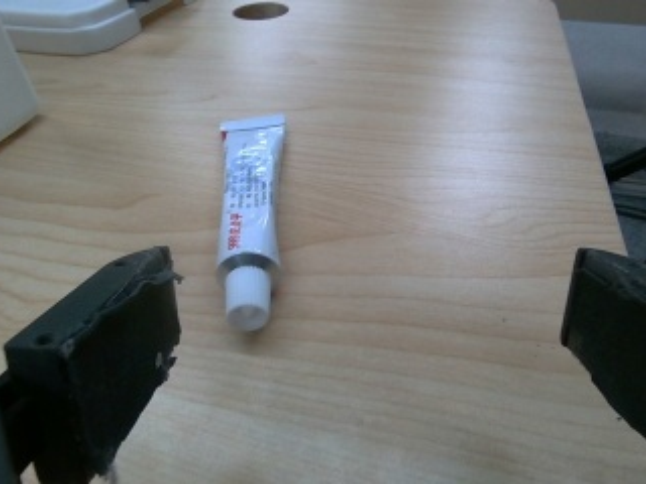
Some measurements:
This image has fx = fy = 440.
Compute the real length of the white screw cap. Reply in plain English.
close to 2.0 centimeters

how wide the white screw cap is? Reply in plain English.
1.3 centimeters

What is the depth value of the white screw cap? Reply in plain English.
That's 14.0 centimeters.

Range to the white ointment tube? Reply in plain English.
Approximately 21.8 centimeters.

